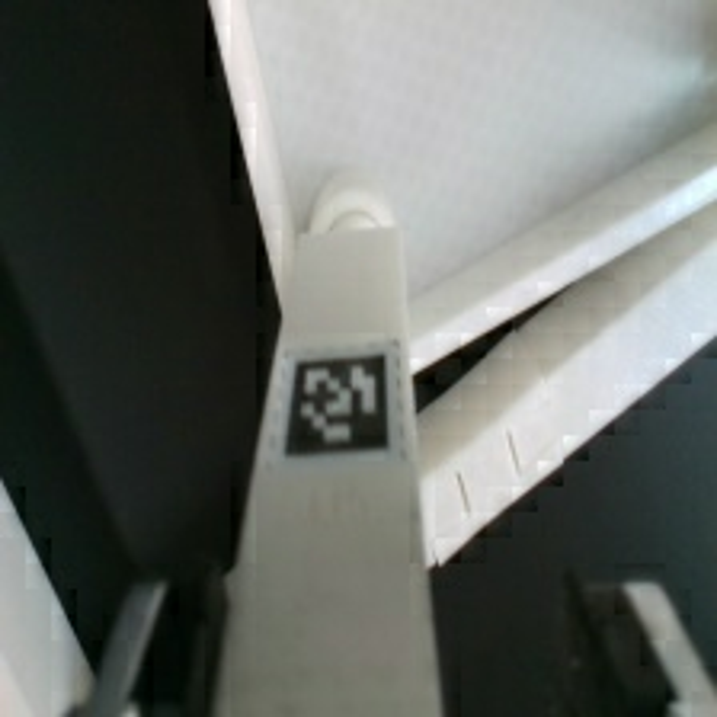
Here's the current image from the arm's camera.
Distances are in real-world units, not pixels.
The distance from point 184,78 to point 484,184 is 11.2 cm.
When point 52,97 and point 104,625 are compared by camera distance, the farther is point 104,625.
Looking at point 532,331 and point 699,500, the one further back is point 699,500.
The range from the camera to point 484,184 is 19.2 cm.
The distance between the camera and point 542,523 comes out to 22.5 cm.
